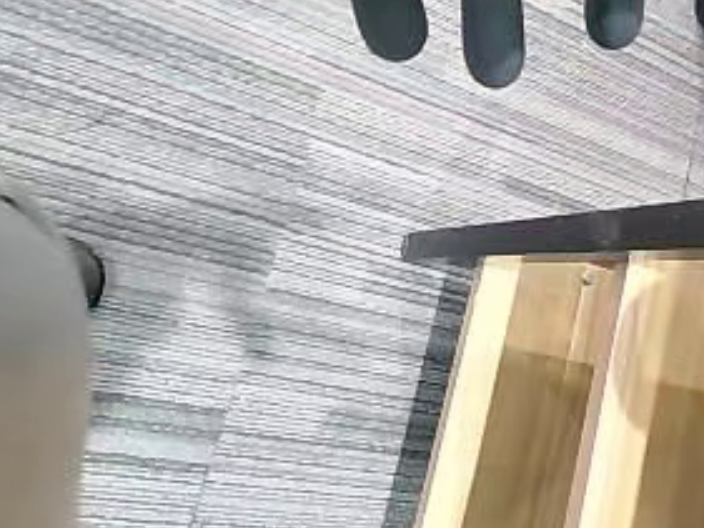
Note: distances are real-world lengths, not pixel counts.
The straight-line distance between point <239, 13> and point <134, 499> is 353 millimeters.
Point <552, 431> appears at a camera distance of 560 millimeters.
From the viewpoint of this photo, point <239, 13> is 596 millimeters away.
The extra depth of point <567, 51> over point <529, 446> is 138 millimeters.
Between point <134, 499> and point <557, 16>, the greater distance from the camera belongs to point <557, 16>.
